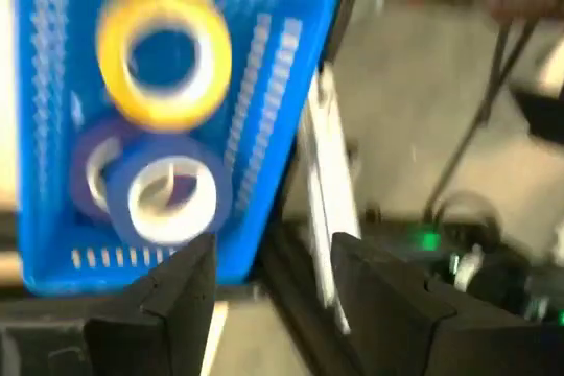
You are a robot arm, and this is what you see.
Is the pixel column number of the yellow tape roll at (173,111) lower than that of the image's centre column?
A. no
B. yes
Answer:
B
To push the blue tape roll at (162,156) away from the gripper, which side of it should your hand go on, left or right, as seen from the camera?
A. right
B. left
Answer:
A
